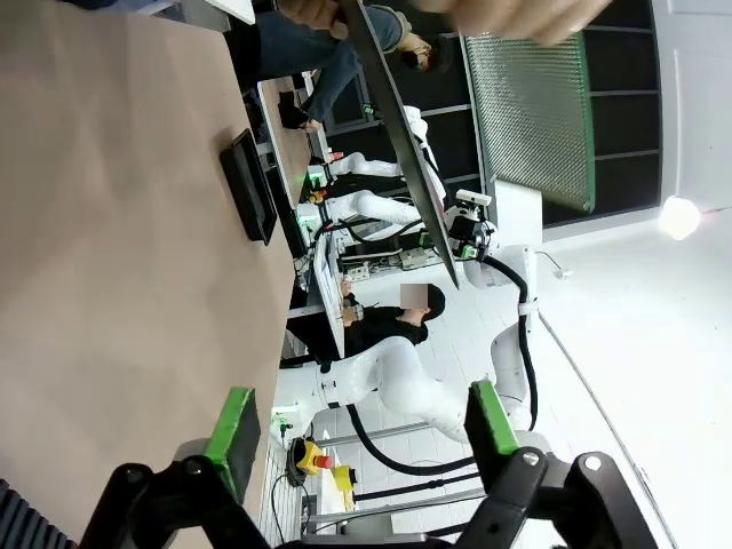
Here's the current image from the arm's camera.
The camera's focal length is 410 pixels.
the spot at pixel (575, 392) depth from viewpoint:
292.5cm
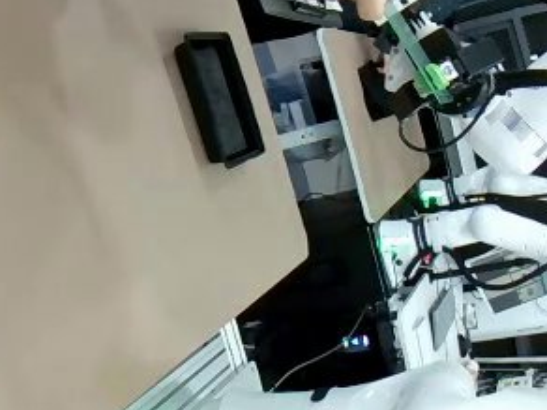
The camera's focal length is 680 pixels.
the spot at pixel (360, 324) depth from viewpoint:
238.8cm
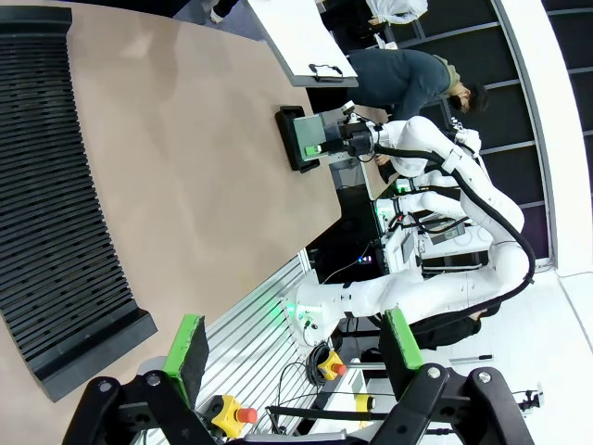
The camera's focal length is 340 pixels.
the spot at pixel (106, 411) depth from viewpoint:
8.2cm
